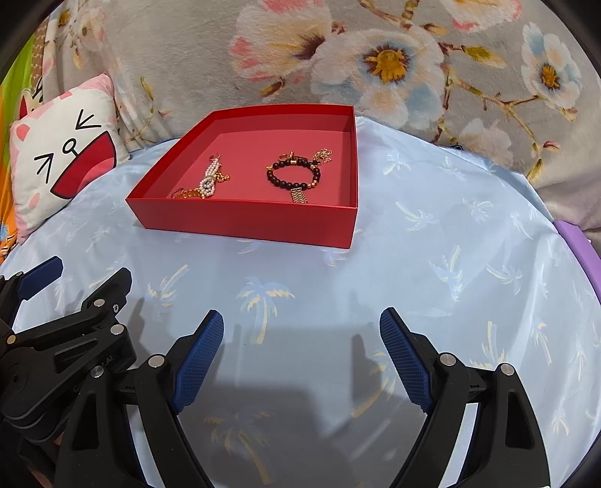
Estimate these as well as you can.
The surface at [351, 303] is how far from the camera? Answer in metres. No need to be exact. That's 0.16 m.
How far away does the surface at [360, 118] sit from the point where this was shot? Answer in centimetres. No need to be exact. Estimated at 33 cm.
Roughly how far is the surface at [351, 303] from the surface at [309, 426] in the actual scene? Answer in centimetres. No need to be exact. My estimate is 9 cm.
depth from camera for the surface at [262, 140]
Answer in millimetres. 333 mm.
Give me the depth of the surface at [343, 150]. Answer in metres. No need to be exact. It's roughly 0.30 m from the lens.
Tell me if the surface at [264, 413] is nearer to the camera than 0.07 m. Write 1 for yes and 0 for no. 0
